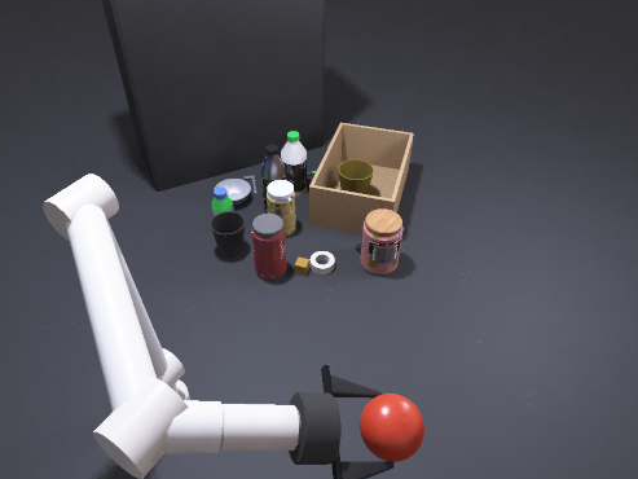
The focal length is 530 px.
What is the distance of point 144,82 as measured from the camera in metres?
1.198

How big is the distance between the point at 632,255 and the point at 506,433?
0.588m

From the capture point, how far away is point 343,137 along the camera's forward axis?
57.53 inches

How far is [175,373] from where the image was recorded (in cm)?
87.5

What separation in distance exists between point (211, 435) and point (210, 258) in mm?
758

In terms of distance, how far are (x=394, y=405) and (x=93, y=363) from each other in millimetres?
691

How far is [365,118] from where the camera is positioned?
1.689 meters

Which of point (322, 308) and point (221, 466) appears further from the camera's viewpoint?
point (322, 308)

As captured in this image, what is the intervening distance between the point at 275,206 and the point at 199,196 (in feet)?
0.931

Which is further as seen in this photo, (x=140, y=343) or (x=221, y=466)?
(x=221, y=466)

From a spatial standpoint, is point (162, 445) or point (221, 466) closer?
point (162, 445)

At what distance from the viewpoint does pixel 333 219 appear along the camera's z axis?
1278 mm

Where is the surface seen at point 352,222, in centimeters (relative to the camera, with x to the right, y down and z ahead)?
(8.0, -4.2, 126.6)

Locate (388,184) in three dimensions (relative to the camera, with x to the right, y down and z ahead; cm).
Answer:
(18.8, -14.9, 143.1)

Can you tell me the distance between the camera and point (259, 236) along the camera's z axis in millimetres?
1092

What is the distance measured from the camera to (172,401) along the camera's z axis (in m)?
0.491

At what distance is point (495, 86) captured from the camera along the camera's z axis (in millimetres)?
1853
